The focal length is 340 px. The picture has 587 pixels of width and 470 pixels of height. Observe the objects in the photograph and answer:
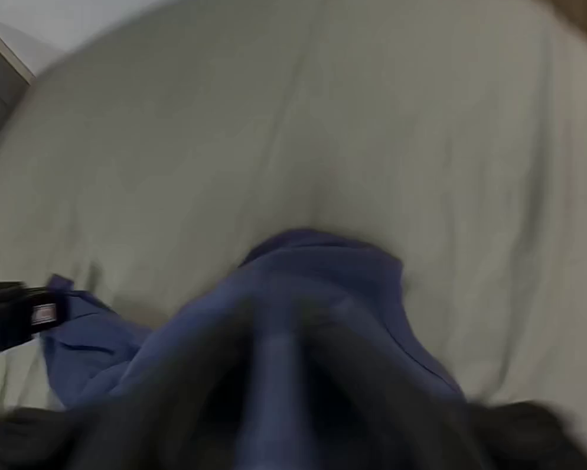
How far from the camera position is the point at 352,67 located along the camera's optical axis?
348 millimetres

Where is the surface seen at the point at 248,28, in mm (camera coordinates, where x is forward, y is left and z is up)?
(472, 72, 333)

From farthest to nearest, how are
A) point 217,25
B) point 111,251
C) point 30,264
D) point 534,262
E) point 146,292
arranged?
point 217,25 > point 30,264 > point 111,251 > point 146,292 > point 534,262

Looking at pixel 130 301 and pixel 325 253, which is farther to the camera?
pixel 130 301

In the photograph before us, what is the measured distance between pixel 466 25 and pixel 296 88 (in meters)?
0.233

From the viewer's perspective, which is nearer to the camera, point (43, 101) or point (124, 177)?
point (124, 177)

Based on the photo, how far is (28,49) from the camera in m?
0.833

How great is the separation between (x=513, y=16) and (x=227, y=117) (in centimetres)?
39.5

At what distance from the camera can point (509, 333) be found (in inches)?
7.74

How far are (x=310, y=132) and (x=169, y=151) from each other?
7.14 inches

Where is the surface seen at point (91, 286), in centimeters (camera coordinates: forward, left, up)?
(33.2, 22.0, -6.7)

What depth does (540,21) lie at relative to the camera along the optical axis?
287 millimetres

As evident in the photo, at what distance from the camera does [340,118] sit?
320mm

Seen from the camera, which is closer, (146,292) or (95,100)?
(146,292)

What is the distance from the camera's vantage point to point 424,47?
0.327m

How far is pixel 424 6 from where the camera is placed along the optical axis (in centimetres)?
36.2

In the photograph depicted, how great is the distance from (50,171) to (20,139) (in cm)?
32.9

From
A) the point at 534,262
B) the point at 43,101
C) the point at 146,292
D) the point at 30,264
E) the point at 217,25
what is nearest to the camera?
the point at 534,262

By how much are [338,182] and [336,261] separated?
85mm

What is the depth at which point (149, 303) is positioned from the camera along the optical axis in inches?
11.74

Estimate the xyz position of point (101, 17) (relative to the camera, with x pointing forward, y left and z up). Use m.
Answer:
(0.764, 0.599, 0.642)

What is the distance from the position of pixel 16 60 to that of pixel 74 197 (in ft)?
3.334

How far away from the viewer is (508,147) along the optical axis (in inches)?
9.72
